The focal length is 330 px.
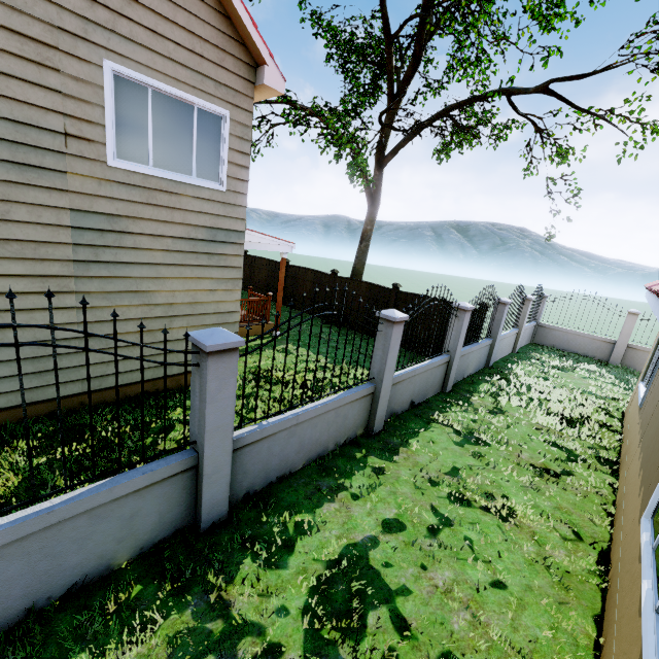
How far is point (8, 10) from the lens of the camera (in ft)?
13.0

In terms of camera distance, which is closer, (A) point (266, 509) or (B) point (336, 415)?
(A) point (266, 509)

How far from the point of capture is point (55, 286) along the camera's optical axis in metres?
5.01

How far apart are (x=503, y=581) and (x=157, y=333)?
6.50 metres

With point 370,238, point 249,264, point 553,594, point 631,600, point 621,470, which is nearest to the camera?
point 631,600

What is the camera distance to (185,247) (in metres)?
6.25

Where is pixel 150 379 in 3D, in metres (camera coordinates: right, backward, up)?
(-3.52, -6.49, -0.98)

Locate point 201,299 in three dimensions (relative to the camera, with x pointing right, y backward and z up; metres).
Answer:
(-2.63, -6.76, 0.62)

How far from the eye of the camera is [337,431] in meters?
5.57

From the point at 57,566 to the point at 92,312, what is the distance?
12.5 ft

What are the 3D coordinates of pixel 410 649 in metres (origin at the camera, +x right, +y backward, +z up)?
(0.73, -2.99, -2.90)

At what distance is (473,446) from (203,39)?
868 centimetres

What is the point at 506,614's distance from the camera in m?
3.40

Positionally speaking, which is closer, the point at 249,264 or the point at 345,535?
the point at 345,535

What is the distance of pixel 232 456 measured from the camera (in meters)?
4.00

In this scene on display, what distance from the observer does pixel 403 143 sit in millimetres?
11828

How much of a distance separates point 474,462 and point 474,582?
2410mm

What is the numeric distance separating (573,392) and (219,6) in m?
12.6

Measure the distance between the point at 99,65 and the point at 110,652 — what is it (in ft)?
22.4

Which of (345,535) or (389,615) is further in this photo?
(345,535)

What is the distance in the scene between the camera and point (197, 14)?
210 inches

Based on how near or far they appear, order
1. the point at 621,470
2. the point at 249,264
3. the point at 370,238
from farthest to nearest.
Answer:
the point at 249,264, the point at 370,238, the point at 621,470

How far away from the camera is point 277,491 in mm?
4574
